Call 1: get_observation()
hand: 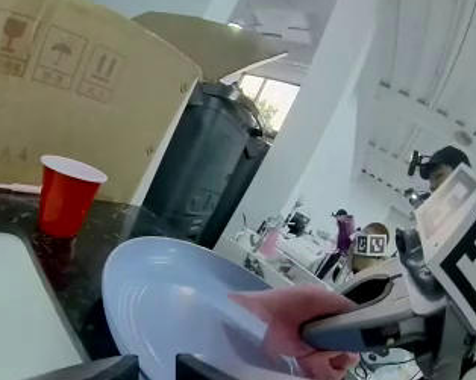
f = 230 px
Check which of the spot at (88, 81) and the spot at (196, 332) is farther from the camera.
The spot at (88, 81) is the more distant one.
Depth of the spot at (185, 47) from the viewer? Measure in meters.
That's 0.518 m.
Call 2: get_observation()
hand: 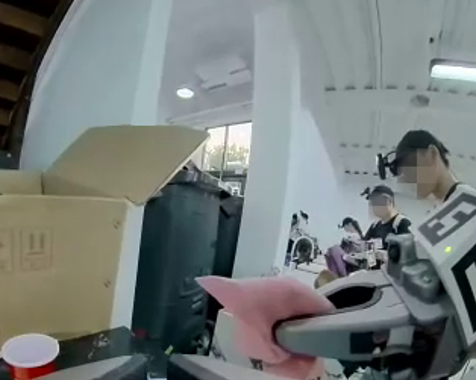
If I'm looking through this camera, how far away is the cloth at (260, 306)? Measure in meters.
The camera is 0.177 m from the cloth at (260, 306).
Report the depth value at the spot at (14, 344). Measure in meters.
It's roughly 0.147 m from the lens.
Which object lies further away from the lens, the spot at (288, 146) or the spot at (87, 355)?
The more distant is the spot at (288, 146).
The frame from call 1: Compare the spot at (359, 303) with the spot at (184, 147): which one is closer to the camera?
The spot at (359, 303).
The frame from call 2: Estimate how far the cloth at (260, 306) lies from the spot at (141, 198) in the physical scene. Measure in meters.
Best guess: 0.325 m.
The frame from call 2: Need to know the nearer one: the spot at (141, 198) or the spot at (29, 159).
The spot at (141, 198) is closest.
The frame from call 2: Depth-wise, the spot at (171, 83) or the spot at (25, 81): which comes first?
I'd say the spot at (25, 81).
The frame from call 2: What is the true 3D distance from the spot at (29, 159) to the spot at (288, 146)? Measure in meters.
Estimated: 1.843 m.
